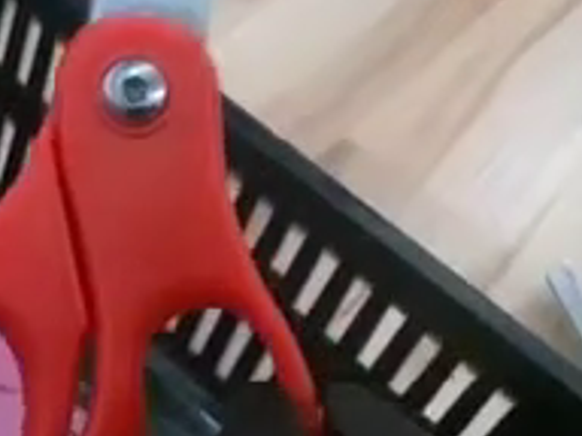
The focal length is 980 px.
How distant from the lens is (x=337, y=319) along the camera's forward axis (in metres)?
0.164

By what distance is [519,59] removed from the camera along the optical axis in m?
0.295

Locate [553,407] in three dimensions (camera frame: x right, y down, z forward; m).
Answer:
(0.038, 0.028, 0.146)

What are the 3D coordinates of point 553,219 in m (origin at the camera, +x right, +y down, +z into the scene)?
(0.065, 0.001, 0.251)

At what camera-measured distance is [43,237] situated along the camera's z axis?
0.102 m

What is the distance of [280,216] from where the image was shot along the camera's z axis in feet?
0.530

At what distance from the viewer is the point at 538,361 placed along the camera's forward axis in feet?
0.478

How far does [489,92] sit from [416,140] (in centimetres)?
3.5

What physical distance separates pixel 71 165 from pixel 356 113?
6.45 inches

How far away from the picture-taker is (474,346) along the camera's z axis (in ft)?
0.493

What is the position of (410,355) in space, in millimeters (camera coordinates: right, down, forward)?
(20, 23, 166)

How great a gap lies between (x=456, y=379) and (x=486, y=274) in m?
0.072

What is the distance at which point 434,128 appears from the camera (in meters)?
0.262

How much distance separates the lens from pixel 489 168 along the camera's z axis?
25.8 cm

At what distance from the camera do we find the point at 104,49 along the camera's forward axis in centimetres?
9.8

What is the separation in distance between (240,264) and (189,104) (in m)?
0.018
